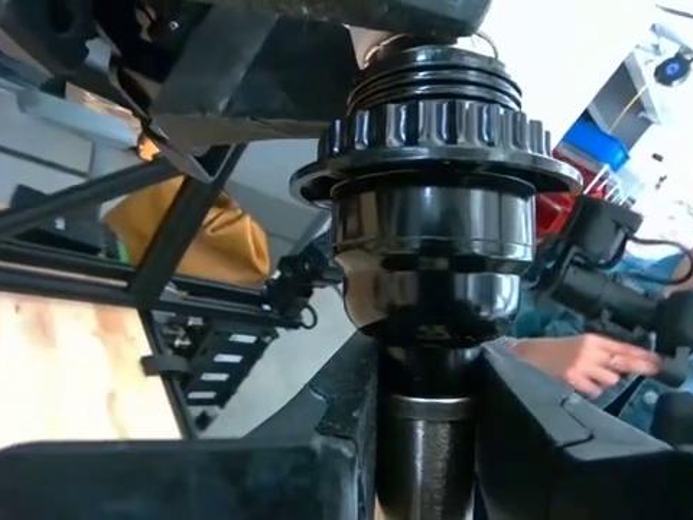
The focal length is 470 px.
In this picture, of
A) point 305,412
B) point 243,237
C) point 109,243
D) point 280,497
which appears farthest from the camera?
point 243,237

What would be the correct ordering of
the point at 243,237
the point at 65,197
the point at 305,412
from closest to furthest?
1. the point at 305,412
2. the point at 65,197
3. the point at 243,237

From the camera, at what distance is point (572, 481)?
0.163 feet

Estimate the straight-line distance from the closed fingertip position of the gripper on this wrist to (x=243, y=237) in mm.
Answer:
1068

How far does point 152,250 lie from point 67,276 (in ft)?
0.364

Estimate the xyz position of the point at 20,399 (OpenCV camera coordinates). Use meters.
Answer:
(-0.296, 0.127, 0.437)

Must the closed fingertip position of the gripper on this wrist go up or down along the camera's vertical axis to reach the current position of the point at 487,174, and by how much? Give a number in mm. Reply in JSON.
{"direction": "up", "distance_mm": 35}

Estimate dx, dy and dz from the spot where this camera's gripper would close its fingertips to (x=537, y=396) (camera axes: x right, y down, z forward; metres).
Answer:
(0.012, 0.000, -0.042)

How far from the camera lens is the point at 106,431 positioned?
17.97 inches

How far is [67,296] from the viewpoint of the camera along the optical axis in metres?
0.576

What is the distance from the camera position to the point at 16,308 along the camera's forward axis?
0.524 metres

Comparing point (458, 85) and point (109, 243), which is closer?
point (458, 85)

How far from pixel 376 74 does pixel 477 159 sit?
1.01 inches

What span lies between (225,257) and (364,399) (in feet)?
3.626

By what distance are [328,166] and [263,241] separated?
43.67 inches

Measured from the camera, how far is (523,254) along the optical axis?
8.0cm

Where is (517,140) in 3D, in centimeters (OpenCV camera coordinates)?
(2.8, -2.0, 7.6)

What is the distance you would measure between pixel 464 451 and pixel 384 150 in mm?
55

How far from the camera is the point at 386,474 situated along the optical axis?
86 millimetres

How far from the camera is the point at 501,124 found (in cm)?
7.6

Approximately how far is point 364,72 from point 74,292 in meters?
0.599

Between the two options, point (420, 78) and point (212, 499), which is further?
point (420, 78)

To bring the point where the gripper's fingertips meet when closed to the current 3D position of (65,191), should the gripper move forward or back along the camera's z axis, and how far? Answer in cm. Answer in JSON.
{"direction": "forward", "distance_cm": 40.9}

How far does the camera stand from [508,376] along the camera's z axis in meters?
0.074

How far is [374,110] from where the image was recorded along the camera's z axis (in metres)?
0.079

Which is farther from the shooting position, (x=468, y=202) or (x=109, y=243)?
(x=109, y=243)

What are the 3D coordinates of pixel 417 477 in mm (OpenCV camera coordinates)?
(13, 39, 83)
